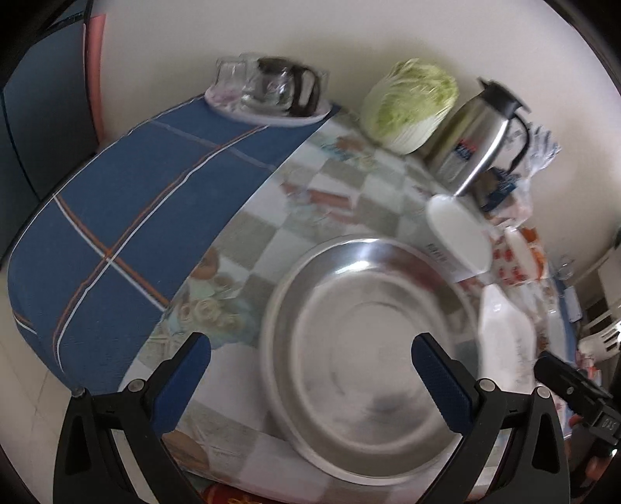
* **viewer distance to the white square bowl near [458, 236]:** 26 cm
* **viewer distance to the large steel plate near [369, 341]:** 21 cm
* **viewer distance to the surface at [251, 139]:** 33 cm
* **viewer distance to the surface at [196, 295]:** 19 cm
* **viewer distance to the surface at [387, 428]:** 17 cm
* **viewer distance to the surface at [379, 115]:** 35 cm
